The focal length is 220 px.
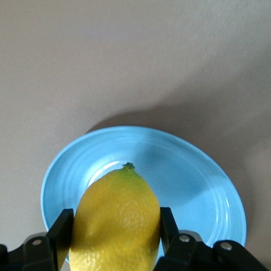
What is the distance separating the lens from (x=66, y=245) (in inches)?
5.26

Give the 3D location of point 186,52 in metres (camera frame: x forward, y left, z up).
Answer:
(0.175, -0.041, 0.067)

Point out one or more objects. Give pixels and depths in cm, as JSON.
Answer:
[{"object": "lemon", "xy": [116, 220], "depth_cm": 12.7}, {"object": "blue plate", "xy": [197, 186], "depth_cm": 19.6}]

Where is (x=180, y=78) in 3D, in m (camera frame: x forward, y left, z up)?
(0.183, -0.037, 0.048)

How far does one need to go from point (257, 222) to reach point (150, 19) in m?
0.207

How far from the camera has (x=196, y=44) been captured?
0.565ft

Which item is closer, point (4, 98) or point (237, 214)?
point (237, 214)

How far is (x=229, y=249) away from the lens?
0.102 metres

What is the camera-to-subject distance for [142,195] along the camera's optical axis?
0.474ft

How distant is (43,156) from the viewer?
23.2cm

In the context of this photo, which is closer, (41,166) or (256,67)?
(256,67)

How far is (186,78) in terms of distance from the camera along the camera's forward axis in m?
0.181

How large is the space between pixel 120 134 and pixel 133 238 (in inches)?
3.55

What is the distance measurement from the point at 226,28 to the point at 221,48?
14mm

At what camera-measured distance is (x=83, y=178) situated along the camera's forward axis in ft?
0.690

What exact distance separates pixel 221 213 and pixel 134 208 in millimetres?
102

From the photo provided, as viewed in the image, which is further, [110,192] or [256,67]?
[256,67]

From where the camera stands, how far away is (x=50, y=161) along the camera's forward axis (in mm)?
232
